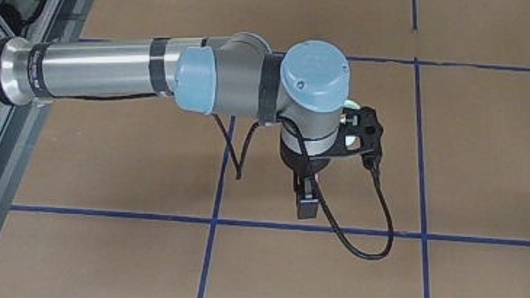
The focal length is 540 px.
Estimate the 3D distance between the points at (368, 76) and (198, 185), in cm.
43.8
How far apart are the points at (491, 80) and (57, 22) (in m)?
1.915
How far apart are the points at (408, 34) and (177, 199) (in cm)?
64.7
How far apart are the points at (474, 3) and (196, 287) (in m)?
0.911
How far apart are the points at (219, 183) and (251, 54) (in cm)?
52.9
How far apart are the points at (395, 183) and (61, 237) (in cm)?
64.5
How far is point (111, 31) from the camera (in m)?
1.289
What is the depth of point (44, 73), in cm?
71.4
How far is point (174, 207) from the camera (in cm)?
103.9
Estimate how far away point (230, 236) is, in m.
1.006
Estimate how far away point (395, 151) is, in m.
1.113
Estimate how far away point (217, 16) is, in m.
1.318
